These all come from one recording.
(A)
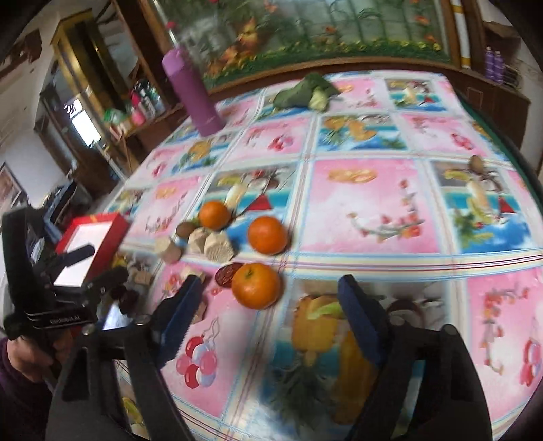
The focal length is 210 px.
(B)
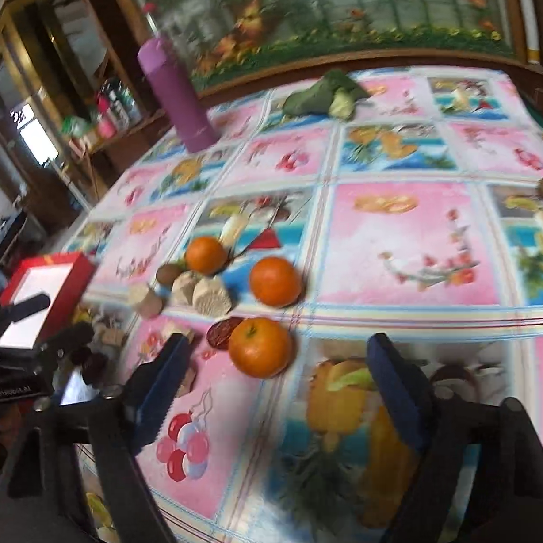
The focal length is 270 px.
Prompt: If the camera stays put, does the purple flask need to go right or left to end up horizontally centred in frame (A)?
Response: right

